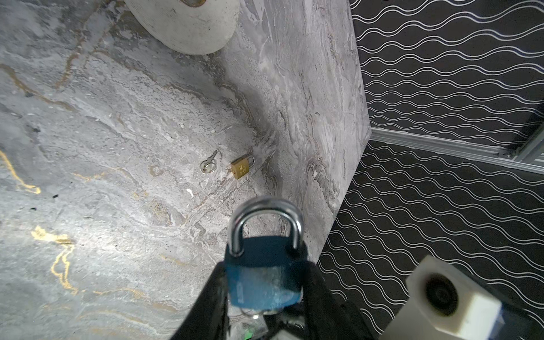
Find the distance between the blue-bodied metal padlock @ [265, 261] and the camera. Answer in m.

Estimated at 0.081m.

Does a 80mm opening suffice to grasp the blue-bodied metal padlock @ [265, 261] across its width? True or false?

true

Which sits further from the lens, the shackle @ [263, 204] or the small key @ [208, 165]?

I'd go with the small key.

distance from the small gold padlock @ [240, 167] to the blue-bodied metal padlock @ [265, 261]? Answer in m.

About 0.206m, straight-line.

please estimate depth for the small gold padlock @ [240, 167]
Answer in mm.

Close to 281mm.

